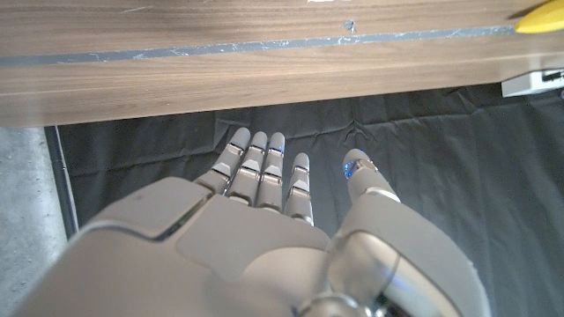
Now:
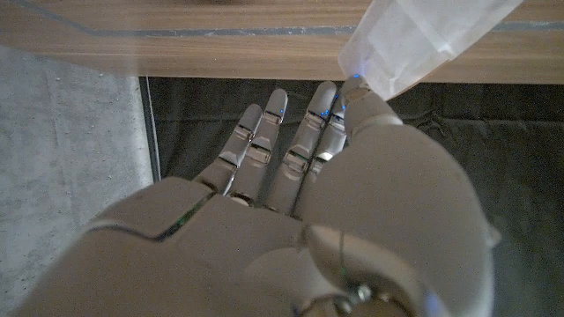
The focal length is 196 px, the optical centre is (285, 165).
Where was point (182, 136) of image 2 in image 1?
[111, 187]
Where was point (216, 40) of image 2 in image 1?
[146, 63]
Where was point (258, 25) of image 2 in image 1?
[190, 44]
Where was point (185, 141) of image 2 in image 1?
[115, 193]
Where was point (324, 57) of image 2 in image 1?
[258, 77]
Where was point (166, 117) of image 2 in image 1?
[86, 170]
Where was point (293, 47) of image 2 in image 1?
[227, 68]
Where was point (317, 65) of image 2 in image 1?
[253, 88]
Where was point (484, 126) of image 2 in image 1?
[393, 126]
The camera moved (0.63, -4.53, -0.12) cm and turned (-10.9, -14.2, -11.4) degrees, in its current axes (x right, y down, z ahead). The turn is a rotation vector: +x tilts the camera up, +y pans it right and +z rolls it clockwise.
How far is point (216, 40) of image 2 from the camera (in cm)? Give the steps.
Same point in image 1: (146, 63)
Lens distortion: small, but non-square pixels can throw off triangulation
Depth ≈ 25.8 cm
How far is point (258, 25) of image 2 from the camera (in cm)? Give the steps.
Same point in image 1: (190, 44)
Lens distortion: small, but non-square pixels can throw off triangulation
Depth ≈ 21.6 cm
